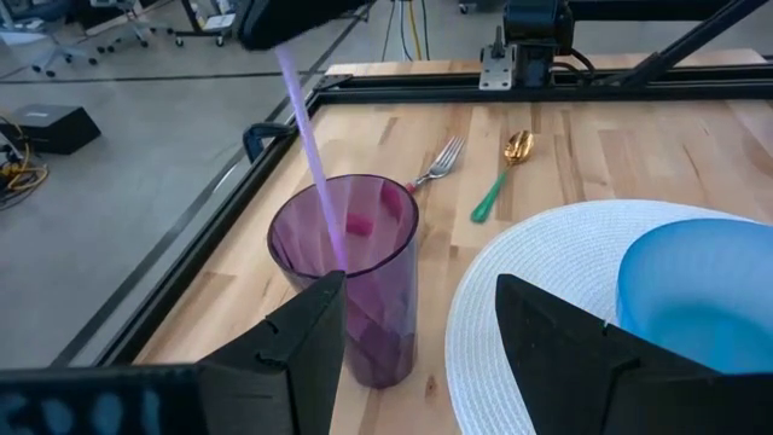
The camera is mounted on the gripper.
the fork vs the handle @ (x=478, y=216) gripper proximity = the handle
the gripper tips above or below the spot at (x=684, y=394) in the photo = above
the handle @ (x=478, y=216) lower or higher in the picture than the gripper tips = higher
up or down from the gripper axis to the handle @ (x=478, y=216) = down
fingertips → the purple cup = 15.9 centimeters
